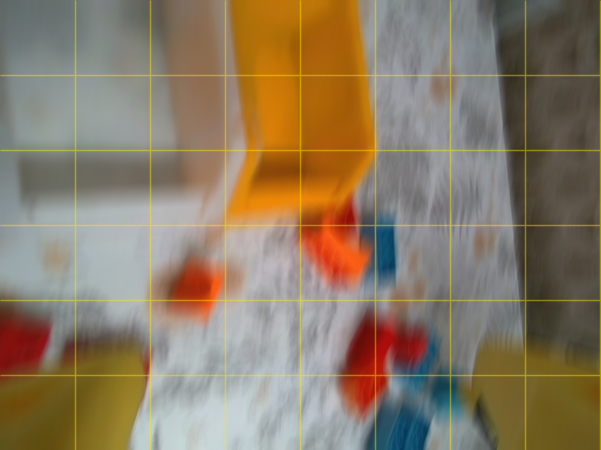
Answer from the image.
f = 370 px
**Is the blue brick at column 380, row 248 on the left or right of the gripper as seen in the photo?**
Right

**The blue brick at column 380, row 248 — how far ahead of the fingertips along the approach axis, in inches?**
10.1 inches

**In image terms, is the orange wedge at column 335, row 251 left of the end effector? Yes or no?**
No

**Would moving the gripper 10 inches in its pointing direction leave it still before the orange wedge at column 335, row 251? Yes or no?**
No

